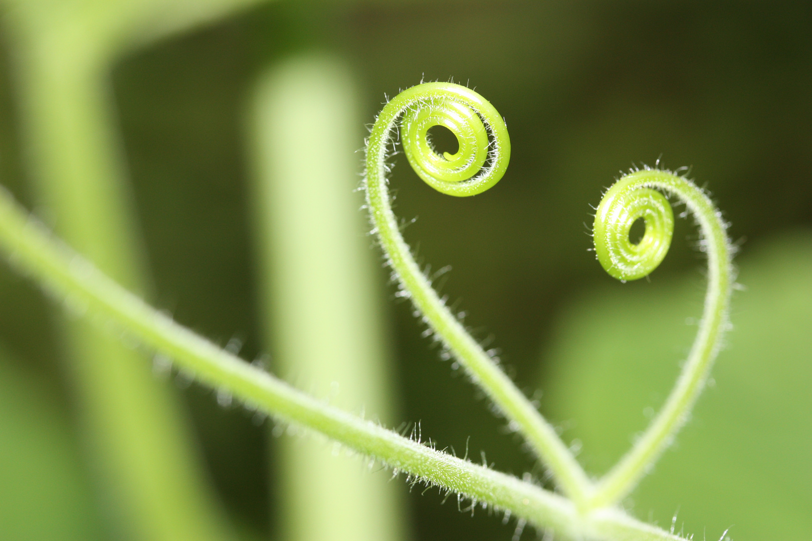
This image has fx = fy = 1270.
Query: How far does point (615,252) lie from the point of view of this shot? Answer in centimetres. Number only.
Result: 6.7
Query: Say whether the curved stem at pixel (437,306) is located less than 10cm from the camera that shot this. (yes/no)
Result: Yes
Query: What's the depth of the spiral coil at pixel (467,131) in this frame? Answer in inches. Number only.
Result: 2.6
